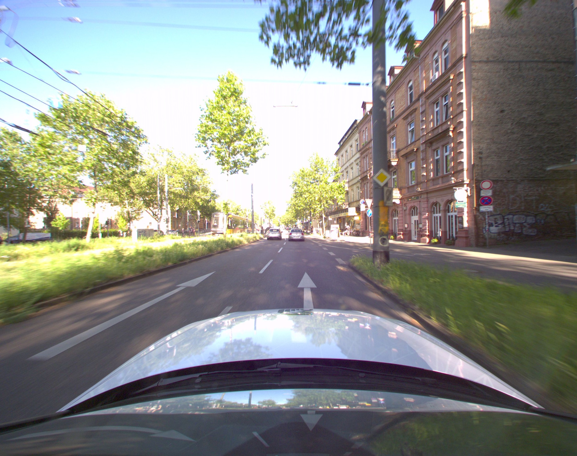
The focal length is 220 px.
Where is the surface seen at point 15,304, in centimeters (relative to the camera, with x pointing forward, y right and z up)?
(365, -469, -129)

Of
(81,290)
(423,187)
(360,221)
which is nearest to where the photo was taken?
(81,290)

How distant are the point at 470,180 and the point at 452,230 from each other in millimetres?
3740

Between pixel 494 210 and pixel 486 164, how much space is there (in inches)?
117

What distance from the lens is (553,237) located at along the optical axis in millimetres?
13902

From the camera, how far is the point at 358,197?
33.6 metres

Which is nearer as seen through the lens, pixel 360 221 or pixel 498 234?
pixel 498 234

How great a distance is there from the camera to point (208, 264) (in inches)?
342

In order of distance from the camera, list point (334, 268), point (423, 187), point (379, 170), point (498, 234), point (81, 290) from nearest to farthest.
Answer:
point (81, 290), point (379, 170), point (334, 268), point (498, 234), point (423, 187)

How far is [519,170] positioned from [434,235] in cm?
639

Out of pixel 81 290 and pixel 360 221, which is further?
pixel 360 221

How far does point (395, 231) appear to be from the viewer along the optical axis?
23394 millimetres

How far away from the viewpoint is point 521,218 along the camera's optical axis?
1383cm

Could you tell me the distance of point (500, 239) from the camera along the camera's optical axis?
1378 cm

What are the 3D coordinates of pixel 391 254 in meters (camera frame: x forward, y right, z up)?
(12.12, 5.53, -1.52)

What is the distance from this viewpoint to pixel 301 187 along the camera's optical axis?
34.4 meters

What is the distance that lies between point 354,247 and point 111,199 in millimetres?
37642

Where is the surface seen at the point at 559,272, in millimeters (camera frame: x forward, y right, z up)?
(6656, 8247, -1403)

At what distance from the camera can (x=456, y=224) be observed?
15.4m

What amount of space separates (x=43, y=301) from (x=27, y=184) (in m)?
25.4

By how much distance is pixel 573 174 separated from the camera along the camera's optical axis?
30.0 ft

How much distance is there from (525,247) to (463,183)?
483 centimetres
